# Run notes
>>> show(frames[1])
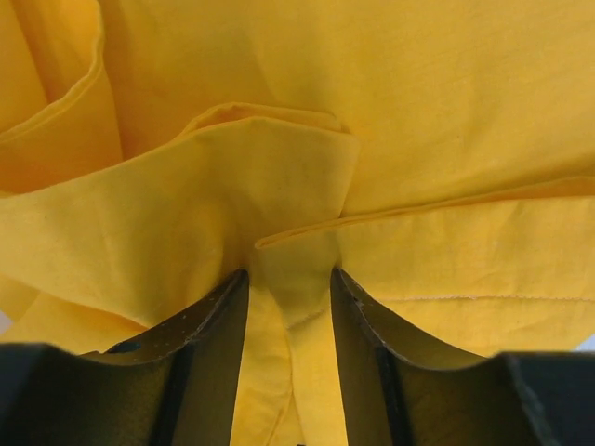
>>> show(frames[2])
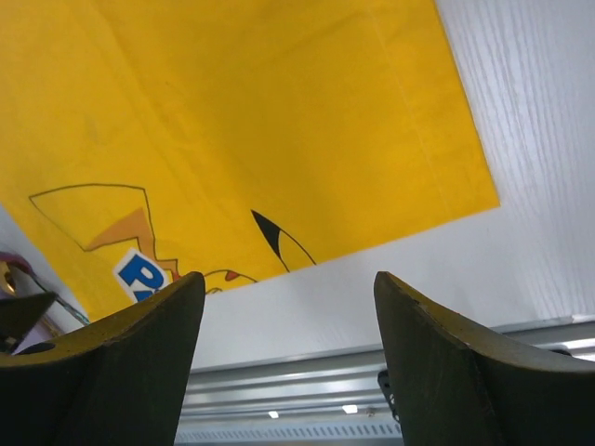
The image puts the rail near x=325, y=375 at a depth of 465 mm.
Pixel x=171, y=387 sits 107 mm from the camera.
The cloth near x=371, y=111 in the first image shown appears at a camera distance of 123 mm.
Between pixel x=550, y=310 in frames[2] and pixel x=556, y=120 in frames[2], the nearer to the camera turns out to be pixel x=556, y=120 in frames[2].
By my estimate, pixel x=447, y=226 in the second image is 332 mm from the camera.
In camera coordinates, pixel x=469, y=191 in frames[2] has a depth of 311 mm.
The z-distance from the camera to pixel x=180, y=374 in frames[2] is 117 mm.
